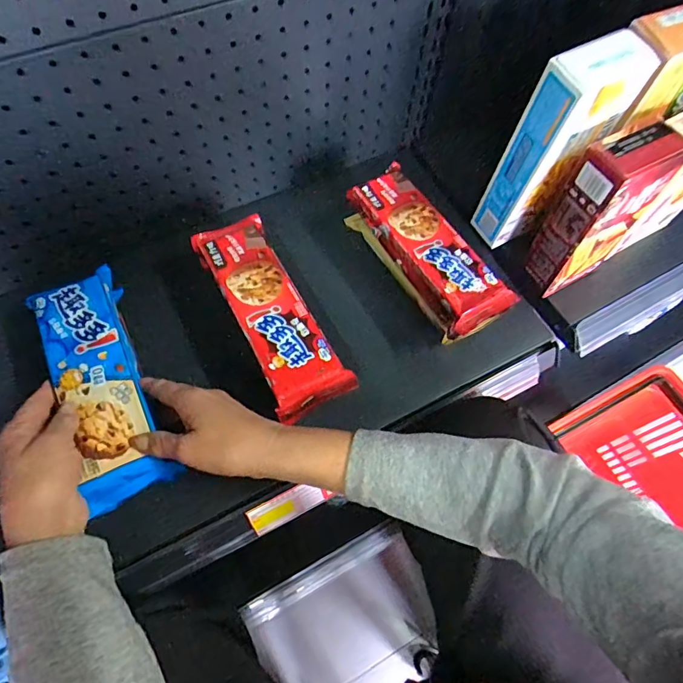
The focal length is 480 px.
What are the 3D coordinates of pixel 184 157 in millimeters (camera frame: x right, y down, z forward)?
(-170, -200, 521)

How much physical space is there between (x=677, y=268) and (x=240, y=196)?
64.2 cm

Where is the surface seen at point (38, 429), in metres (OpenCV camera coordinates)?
(-0.247, 0.072, 0.392)

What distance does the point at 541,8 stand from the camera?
0.565 metres

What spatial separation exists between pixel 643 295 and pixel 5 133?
3.004ft

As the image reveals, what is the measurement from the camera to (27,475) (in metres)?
0.354

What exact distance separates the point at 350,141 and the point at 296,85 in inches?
4.87

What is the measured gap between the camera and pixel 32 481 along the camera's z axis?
1.159 ft

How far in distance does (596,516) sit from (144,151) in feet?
1.693

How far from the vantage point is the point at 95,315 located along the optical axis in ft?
1.529

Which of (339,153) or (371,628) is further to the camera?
(371,628)

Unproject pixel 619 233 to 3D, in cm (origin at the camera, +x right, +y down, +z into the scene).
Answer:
(29.9, -11.6, 51.8)

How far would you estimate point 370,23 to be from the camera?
0.491 metres

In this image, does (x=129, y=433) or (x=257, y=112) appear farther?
(x=257, y=112)

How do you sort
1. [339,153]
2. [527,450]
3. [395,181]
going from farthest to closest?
[339,153] > [395,181] > [527,450]

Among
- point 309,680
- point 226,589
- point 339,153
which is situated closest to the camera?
point 226,589

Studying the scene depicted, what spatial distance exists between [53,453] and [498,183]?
0.509 meters

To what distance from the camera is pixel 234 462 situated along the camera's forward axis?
0.380 metres

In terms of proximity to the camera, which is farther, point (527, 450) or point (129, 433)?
point (129, 433)

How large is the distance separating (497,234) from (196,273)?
37.5 centimetres

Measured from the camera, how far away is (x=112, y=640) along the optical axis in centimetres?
34.0

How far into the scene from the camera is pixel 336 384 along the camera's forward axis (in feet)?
1.512

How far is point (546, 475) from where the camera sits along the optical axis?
35.9 centimetres
